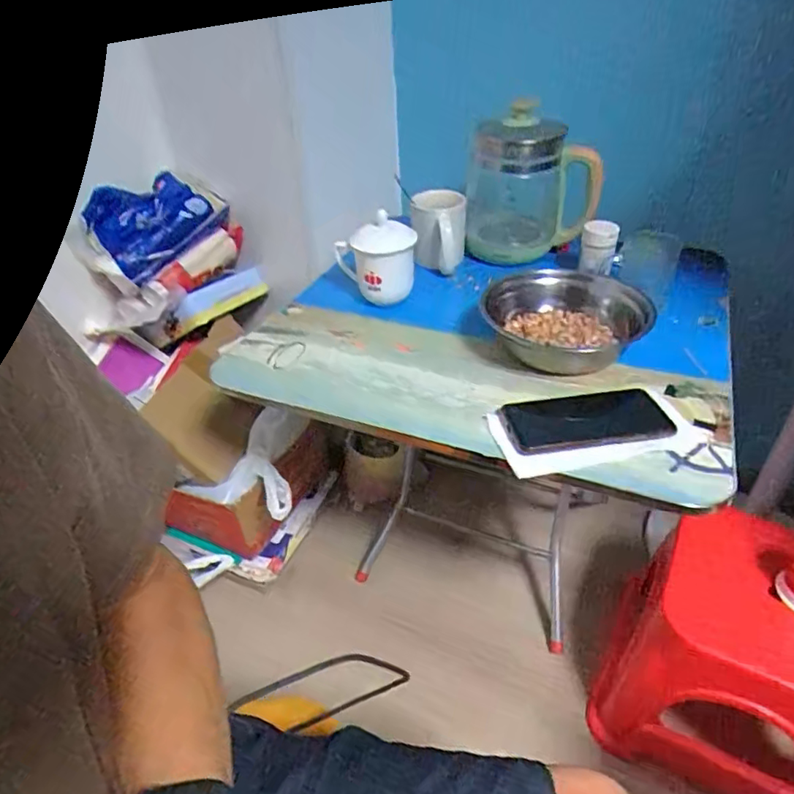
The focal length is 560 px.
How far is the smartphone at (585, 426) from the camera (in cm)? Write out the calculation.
Edge pixels: (505, 432), (665, 413)
Real size across the view: about 16.9 cm
Apparent size = sqrt((665 - 505)^2 + (432 - 413)^2) = 161 px
Depth = focal length * real size / apparent size = 560 * 16.9 / 161 = 58.8 cm
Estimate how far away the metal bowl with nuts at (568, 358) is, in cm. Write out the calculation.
Edge pixels: (480, 311), (656, 311)
Real size across the view: about 22.0 cm
Apparent size = 656 - 480 = 176 px
Depth = focal length * real size / apparent size = 560 * 22.0 / 176 = 70.0 cm
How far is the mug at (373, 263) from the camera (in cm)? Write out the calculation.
Edge pixels: (356, 229), (409, 295)
Real size across the view: about 11.4 cm
Apparent size = sqrt((409 - 356)^2 + (295 - 229)^2) = 85 px
Depth = focal length * real size / apparent size = 560 * 11.4 / 85 = 75.1 cm
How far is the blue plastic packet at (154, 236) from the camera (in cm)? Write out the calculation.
Edge pixels: (103, 274), (214, 193)
Real size across the view: about 21.9 cm
Apparent size = sqrt((214 - 103)^2 + (274 - 193)^2) = 137 px
Depth = focal length * real size / apparent size = 560 * 21.9 / 137 = 89.5 cm
